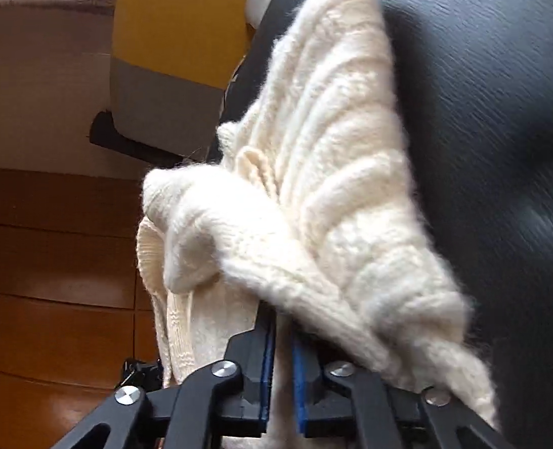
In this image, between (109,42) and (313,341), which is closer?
(313,341)

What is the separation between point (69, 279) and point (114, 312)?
29.5 centimetres

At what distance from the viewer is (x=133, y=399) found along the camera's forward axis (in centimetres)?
6.5

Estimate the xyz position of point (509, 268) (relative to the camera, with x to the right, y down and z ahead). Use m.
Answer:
(0.062, 0.012, 0.065)

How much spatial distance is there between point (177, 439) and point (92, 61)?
145.5 cm

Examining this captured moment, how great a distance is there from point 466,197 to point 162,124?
1204 mm

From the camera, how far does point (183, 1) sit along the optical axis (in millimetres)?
688

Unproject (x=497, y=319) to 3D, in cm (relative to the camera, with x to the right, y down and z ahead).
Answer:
(6.1, 2.6, 6.7)

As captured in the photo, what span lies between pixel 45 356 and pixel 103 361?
301mm

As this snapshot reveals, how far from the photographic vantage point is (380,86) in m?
0.105

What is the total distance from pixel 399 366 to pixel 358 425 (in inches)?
1.16

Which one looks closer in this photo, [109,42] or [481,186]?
[481,186]

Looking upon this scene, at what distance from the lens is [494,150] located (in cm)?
7.0

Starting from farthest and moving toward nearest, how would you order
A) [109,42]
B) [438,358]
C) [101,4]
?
[109,42] → [101,4] → [438,358]

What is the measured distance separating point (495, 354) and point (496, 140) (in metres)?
0.060

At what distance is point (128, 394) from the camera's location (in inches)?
2.64

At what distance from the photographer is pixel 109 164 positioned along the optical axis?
5.203 feet

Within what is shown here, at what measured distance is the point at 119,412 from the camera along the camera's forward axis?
0.194ft

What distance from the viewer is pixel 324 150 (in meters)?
0.111

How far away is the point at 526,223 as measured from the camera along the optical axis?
6.0cm

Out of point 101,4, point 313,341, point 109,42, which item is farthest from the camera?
point 109,42

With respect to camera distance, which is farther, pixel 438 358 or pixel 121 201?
pixel 121 201

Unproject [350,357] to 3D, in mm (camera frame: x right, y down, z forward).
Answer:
(22, 40, 87)
